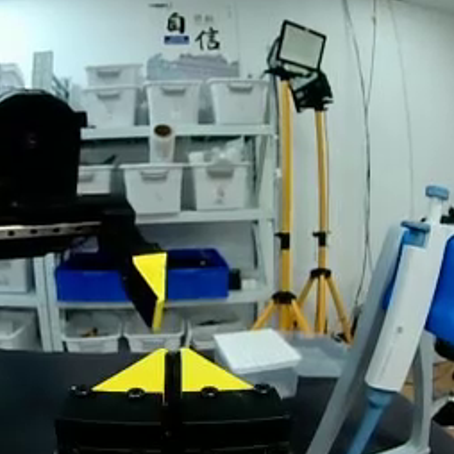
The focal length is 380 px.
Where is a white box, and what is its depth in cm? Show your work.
Pixel: (154, 186)
Edge pixels: (126, 188), (181, 188)
Size in pixels = 181 - 126 = 55 px
Real size ≈ 25.6 cm
Distance = focal length * real size / size in pixels = 380 * 25.6 / 55 = 176.9 cm
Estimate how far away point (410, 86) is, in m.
2.371
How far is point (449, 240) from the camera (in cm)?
21.1
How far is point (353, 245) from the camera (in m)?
2.389
